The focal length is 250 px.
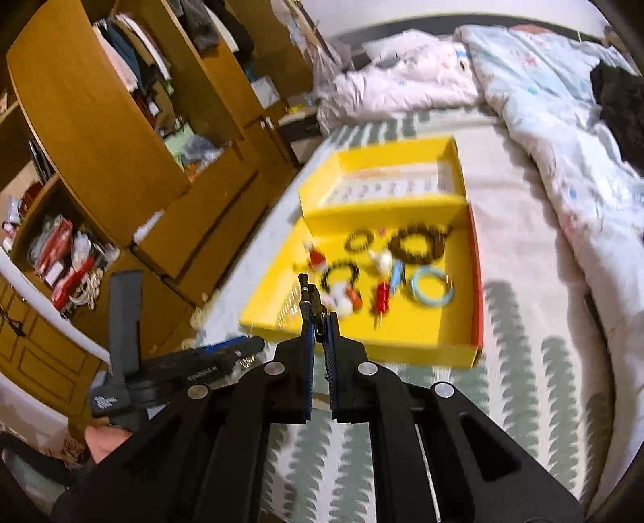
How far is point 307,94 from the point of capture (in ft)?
5.113

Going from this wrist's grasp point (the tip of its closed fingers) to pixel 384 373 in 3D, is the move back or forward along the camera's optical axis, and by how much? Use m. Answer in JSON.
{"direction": "back", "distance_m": 0.054}

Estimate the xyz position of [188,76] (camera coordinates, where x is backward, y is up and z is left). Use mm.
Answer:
(-835, 872, 623)

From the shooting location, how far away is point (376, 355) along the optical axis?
0.271 metres

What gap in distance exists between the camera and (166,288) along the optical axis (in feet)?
3.441

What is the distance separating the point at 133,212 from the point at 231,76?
1052mm

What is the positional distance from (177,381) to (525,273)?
0.421 meters

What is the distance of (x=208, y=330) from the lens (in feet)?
1.574

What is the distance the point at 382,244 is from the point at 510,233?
232 millimetres

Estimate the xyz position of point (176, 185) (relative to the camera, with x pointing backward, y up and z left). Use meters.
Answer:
(-0.884, 0.304, 0.585)

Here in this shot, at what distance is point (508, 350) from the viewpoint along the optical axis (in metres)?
0.218

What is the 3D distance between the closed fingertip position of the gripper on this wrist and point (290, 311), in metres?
0.265

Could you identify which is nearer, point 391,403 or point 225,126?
point 391,403

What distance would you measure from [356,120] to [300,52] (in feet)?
3.337

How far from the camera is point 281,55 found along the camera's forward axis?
1.360 metres

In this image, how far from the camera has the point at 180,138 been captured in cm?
117.1

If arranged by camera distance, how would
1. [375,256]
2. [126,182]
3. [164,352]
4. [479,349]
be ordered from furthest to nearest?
1. [164,352]
2. [126,182]
3. [375,256]
4. [479,349]

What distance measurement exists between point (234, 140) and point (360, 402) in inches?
50.72

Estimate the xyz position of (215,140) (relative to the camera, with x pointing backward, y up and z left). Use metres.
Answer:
(-1.213, 0.667, 0.579)

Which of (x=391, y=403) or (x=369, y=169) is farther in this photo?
(x=369, y=169)

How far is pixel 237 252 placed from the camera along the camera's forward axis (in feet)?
4.318

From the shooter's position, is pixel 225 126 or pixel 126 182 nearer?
pixel 126 182

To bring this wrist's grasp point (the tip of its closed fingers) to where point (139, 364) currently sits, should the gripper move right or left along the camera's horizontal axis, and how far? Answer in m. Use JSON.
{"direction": "left", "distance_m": 0.128}

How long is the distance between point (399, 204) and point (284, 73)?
174.4 cm

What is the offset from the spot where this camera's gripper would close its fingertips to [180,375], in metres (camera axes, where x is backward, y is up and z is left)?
(-0.004, -0.041, 0.092)

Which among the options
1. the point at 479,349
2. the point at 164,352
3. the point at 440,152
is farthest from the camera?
the point at 164,352

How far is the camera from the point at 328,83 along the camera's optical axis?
1.125 m
